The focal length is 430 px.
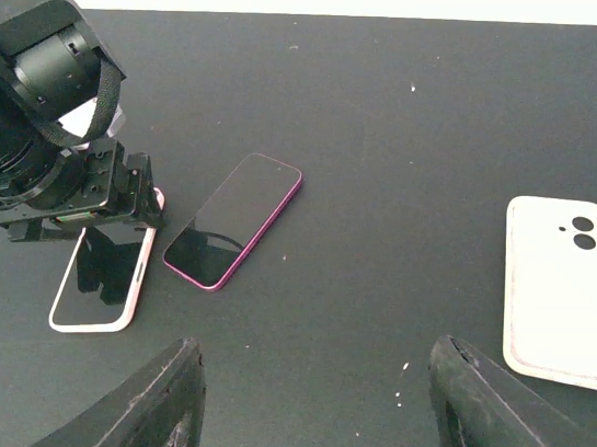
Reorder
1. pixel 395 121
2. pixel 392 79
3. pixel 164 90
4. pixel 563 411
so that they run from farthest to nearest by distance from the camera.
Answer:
1. pixel 164 90
2. pixel 392 79
3. pixel 395 121
4. pixel 563 411

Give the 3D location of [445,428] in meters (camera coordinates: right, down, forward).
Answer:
(0.030, 0.042, 0.088)

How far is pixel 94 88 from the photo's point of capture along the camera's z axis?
0.275 metres

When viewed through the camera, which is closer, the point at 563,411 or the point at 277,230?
the point at 563,411

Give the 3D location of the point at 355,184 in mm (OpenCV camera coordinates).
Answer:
(56, -38, 416)

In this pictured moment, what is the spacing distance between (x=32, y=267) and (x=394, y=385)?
363 mm

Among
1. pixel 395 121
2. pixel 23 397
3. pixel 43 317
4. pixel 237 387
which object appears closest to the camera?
pixel 237 387

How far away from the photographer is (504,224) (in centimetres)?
36.4

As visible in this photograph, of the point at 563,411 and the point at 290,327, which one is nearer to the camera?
the point at 563,411

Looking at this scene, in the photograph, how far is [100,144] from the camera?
0.345 metres

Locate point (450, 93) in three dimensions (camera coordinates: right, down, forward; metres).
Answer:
(0.167, -0.143, 0.462)

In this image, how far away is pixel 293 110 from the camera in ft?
1.613

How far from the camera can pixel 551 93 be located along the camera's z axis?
43.8cm

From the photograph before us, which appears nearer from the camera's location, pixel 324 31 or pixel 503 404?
pixel 503 404

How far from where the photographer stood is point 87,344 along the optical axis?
1.219ft

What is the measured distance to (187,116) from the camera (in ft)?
1.702

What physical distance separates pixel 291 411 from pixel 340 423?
3.6 centimetres

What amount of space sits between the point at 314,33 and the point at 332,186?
267 mm

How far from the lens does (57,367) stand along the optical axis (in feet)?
1.197

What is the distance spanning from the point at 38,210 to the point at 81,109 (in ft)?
0.313

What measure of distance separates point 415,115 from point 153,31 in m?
0.435

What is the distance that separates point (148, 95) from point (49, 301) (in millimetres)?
286

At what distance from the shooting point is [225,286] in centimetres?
37.9
